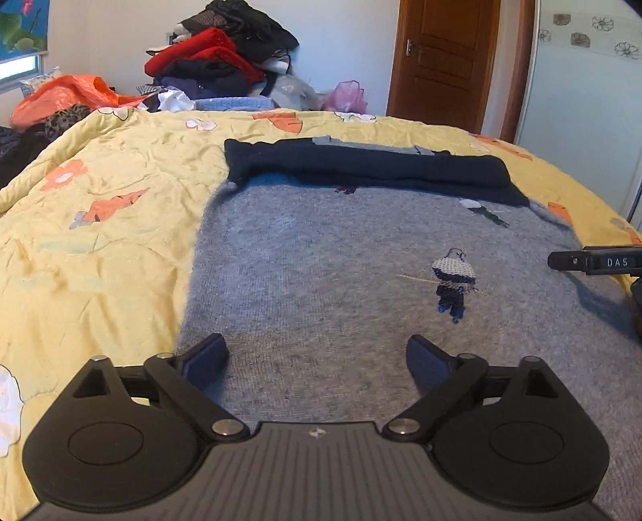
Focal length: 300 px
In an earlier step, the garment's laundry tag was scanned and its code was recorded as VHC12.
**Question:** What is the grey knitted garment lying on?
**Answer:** On the yellow patterned quilt

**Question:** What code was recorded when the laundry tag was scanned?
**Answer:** The recorded laundry tag code was VHC12.

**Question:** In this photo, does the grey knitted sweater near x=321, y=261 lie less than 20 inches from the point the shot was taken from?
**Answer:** yes

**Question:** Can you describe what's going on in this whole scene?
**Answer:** A grey knitted garment with a navy section and small decorations is spread out on a yellow patterned quilt, with a black gripper in the foreground. Behind it are a pile of clothes and bags, and a brown door stands in the background.

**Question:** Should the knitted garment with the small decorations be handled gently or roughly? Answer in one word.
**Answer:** Gently

